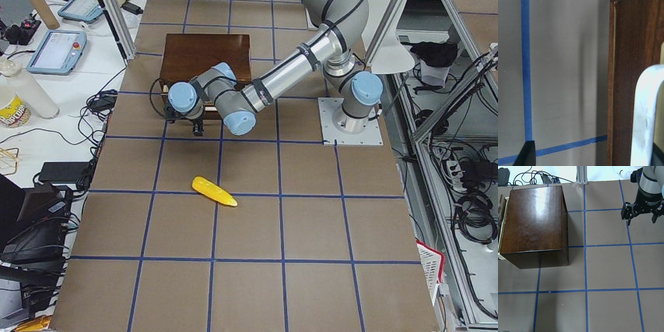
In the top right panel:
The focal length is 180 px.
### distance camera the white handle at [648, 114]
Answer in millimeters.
127 mm

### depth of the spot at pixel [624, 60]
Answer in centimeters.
25.3 cm

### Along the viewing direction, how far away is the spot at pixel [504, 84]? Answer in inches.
8.7 in

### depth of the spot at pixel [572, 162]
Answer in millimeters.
288 mm

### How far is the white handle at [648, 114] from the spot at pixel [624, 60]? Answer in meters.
0.137 m

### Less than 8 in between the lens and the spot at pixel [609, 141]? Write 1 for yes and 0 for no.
0

